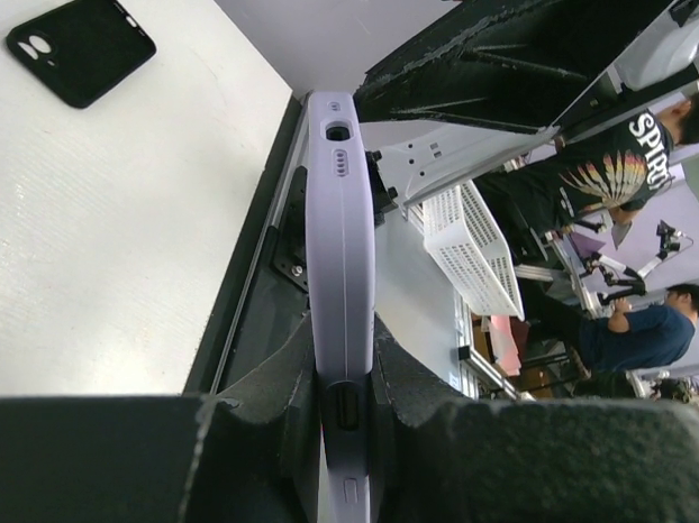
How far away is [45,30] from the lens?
1.277ft

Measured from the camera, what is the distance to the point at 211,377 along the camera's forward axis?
410 millimetres

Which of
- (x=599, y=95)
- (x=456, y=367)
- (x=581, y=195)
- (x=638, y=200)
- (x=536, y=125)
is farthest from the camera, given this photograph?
(x=638, y=200)

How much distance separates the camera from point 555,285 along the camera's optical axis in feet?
10.096

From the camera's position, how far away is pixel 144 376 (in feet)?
1.175

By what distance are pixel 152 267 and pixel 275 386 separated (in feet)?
1.175

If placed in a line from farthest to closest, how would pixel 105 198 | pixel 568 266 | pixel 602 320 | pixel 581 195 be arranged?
pixel 568 266
pixel 602 320
pixel 581 195
pixel 105 198

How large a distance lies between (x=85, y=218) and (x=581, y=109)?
18.61 inches

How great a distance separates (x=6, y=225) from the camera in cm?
31.5

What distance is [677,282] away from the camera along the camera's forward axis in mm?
3193

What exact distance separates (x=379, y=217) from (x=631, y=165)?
161.5cm

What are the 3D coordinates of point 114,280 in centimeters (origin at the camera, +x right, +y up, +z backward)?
(-19.6, -1.6, -36.6)

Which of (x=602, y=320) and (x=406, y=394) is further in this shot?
(x=602, y=320)

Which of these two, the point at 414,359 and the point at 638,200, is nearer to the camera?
the point at 414,359

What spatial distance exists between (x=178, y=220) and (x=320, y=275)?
40.3 cm

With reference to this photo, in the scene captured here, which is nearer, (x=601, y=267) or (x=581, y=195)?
(x=581, y=195)

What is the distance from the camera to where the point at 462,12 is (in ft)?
0.388

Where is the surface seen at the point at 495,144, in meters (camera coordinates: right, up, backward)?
(0.157, 0.126, -0.475)

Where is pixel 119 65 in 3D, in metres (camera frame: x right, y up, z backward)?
(-0.231, 0.197, -0.442)

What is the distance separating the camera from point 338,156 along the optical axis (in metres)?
0.090

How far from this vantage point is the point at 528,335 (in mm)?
3065

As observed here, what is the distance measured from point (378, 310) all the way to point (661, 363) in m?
2.650

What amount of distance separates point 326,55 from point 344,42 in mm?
37
